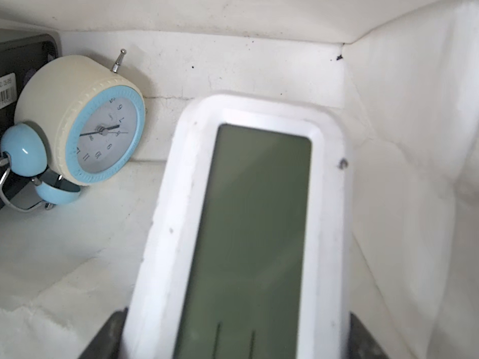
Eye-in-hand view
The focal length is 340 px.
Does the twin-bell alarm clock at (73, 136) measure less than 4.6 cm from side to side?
no
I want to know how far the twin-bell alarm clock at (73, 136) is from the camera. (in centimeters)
Around 22.7 cm.
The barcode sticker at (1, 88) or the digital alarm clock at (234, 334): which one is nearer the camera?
The nearer one is the digital alarm clock.
